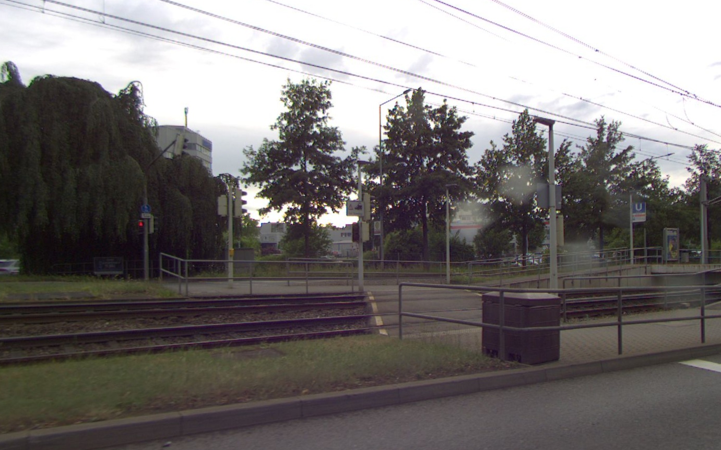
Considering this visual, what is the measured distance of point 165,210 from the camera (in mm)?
27646

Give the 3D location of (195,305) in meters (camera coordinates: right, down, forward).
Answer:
(-3.95, 1.86, 12.37)

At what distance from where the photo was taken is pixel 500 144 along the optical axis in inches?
1712

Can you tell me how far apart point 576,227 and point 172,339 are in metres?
47.1

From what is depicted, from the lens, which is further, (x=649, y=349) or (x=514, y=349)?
(x=649, y=349)

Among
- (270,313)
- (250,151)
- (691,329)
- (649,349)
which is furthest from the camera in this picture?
(250,151)

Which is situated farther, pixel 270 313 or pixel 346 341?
pixel 270 313

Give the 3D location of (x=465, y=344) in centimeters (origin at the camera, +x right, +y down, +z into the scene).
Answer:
(153, 167, 732)

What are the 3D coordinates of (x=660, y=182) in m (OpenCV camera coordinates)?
(33.37, -4.49, 56.39)

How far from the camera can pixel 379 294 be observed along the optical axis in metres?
14.3

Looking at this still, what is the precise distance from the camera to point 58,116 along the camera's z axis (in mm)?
25417

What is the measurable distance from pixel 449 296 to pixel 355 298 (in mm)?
2942

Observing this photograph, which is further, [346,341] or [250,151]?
[250,151]

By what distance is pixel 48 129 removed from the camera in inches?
967

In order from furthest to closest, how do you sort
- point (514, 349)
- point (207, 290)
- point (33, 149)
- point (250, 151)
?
point (250, 151) → point (33, 149) → point (207, 290) → point (514, 349)

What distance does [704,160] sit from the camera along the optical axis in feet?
207

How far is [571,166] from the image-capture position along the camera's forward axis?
148 ft

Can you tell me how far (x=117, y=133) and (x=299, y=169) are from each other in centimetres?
943

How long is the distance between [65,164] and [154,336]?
64.1 feet

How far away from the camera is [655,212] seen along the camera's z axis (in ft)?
177

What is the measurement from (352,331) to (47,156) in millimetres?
21790

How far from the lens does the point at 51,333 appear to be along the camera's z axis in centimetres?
805

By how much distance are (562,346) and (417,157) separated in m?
31.7
